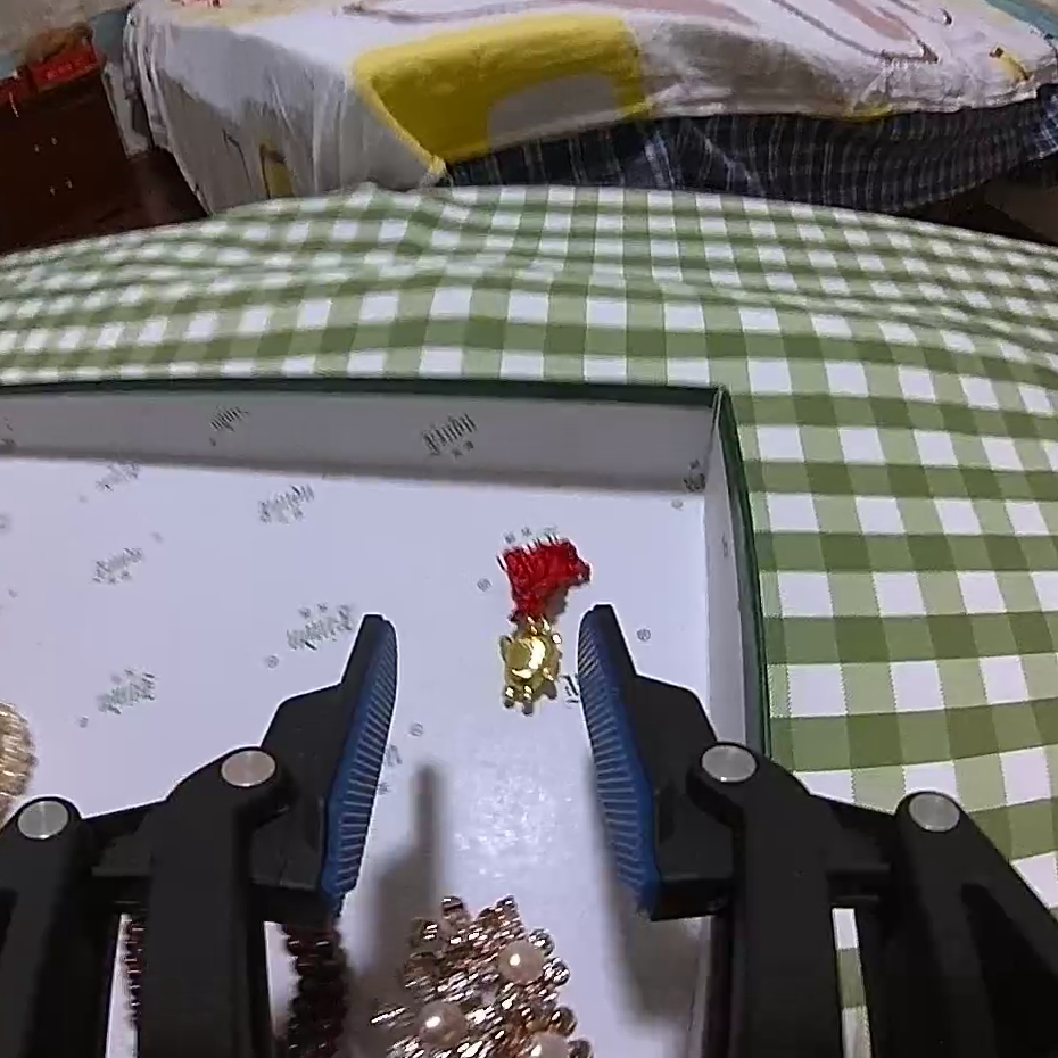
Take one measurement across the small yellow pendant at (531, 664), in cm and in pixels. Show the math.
Real size ≈ 2.0 cm
Opposite edges: (528, 620), (534, 702)
Size in the image = √((534 - 528)² + (702 - 620)²) = 82 px
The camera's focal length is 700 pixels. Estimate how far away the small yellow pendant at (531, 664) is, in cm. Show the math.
Distance = focal length × real size / size in the image = 700 × 2.0 / 82 = 17.1 cm
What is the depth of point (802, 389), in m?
0.224
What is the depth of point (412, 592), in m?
0.185
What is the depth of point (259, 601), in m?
0.187
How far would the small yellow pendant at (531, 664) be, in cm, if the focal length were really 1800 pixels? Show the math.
Distance = focal length × real size / size in the image = 1800 × 2.0 / 82 = 43.9 cm
